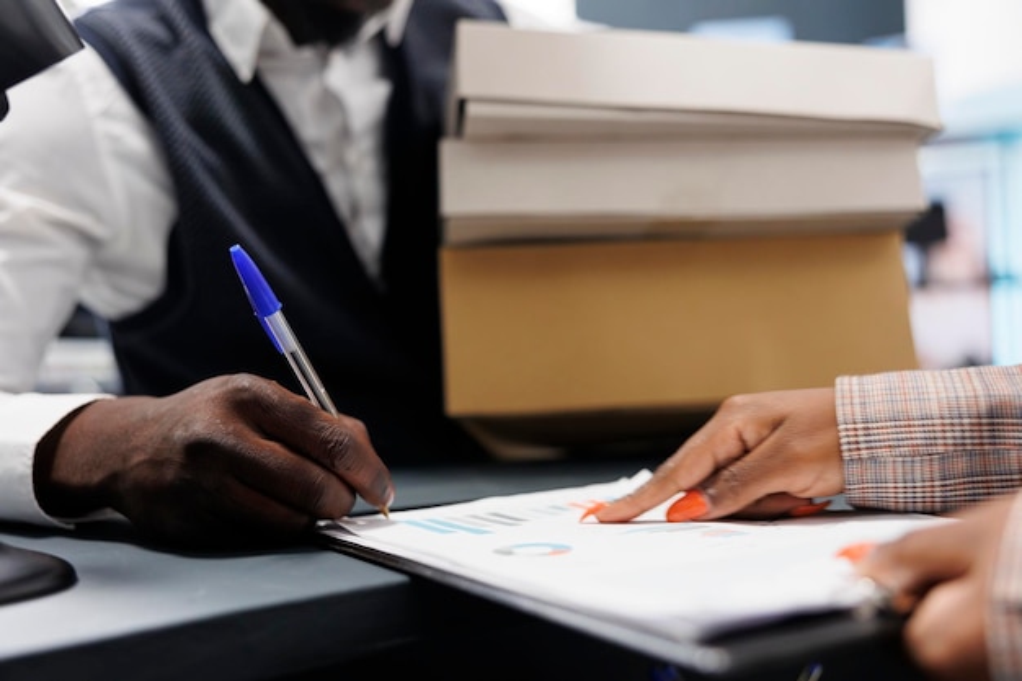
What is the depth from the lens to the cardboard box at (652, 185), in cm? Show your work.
Edges: (441, 191), (922, 191)
Physical size across the view ≈ 39.0 cm
Apparent size = 922 − 441 = 481 px
Focal length ≈ 910 px
Distance = focal length × physical size ÷ apparent size = 910 × 39.0 ÷ 481 = 73.8 cm
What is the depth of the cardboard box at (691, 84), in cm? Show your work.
Edges: (452, 78), (933, 78)
Physical size across the view ≈ 37.9 cm
Apparent size = 933 − 452 = 481 px
Distance = focal length × physical size ÷ apparent size = 910 × 37.9 ÷ 481 = 71.7 cm
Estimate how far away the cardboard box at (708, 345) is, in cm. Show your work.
Edges: (443, 345), (912, 330)
Physical size across the view ≈ 39.5 cm
Apparent size = √((912 − 443)² + (345 − 330)²) = 469 px
Distance = focal length × physical size ÷ apparent size = 910 × 39.5 ÷ 469 = 76.6 cm
